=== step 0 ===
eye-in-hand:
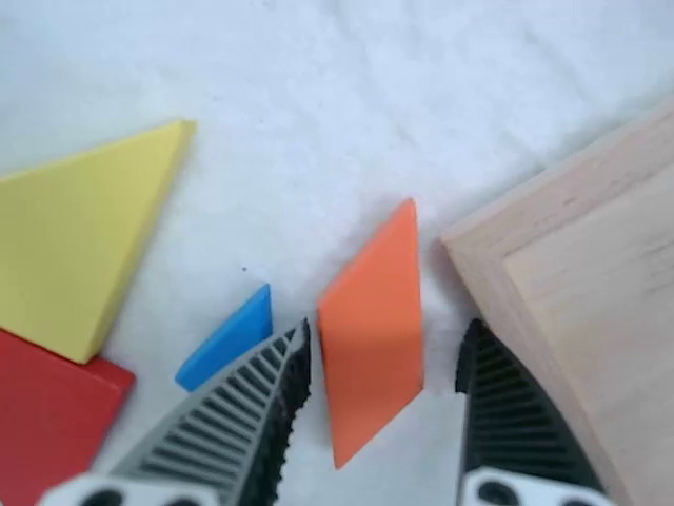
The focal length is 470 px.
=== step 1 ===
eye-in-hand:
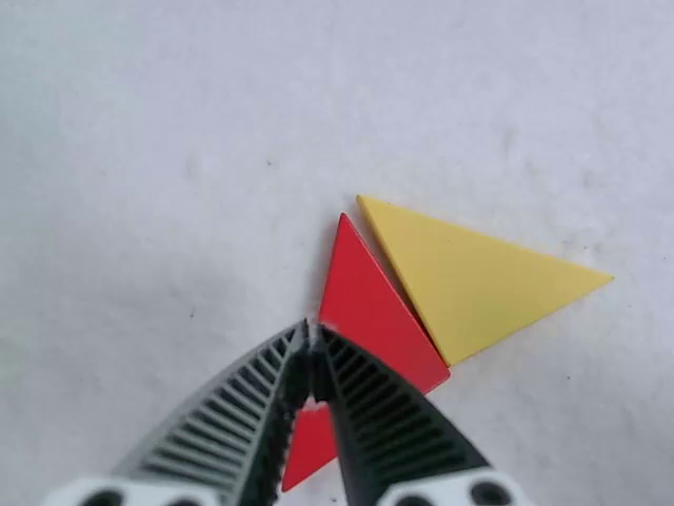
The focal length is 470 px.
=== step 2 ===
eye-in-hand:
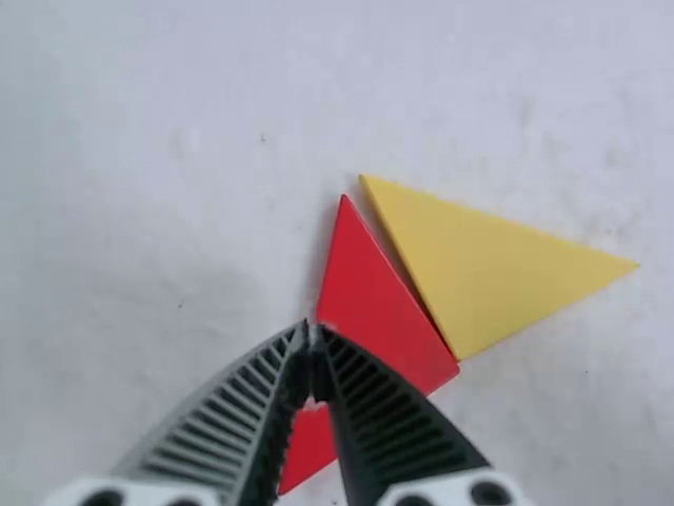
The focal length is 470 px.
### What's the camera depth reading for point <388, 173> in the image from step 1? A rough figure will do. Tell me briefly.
That's 18 cm.

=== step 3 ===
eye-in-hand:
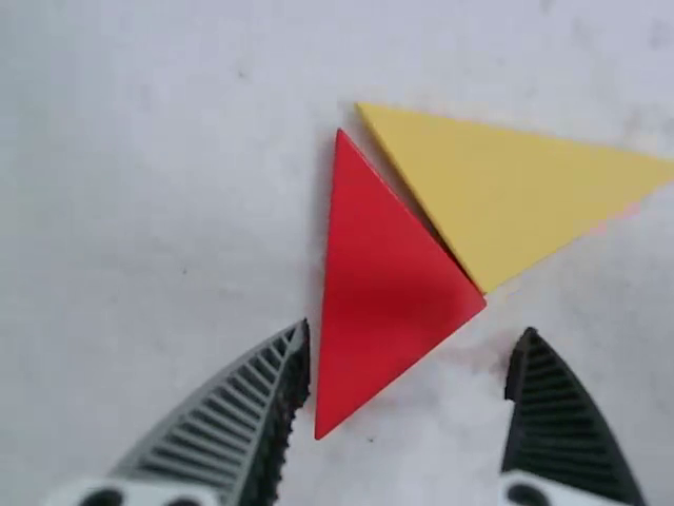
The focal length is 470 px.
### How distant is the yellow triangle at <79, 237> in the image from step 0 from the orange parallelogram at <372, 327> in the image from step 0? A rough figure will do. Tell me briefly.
Close to 7 cm.

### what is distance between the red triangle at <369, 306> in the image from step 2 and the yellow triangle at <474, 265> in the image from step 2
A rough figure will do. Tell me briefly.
Roughly 4 cm in a straight line.

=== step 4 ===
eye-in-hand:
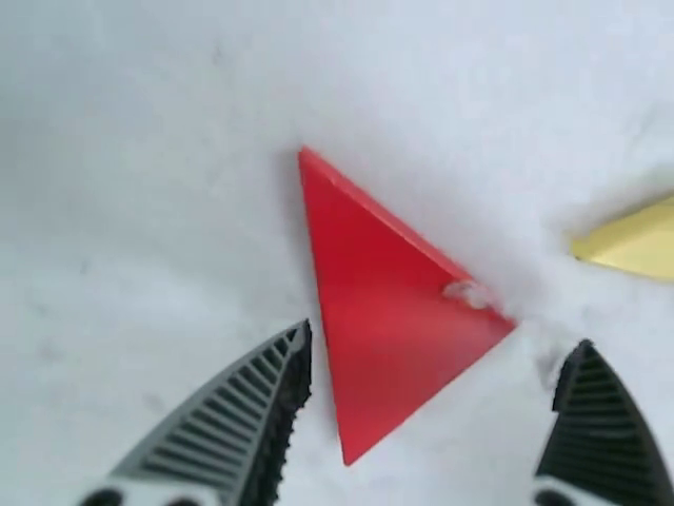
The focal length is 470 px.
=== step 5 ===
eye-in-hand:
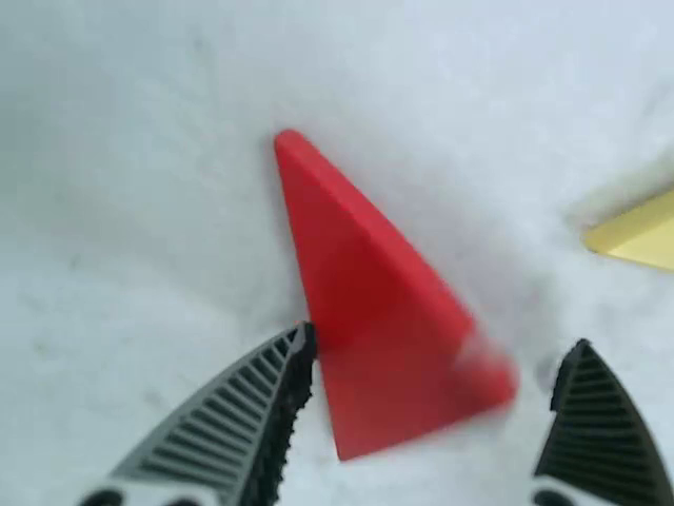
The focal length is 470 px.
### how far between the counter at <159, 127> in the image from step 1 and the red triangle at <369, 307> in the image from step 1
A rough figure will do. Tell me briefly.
Best guess: 10 cm.

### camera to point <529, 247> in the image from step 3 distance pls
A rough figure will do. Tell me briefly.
Maybe 13 cm.

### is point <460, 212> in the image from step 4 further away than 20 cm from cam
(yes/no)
no

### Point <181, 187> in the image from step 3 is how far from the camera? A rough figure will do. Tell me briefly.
Close to 14 cm.

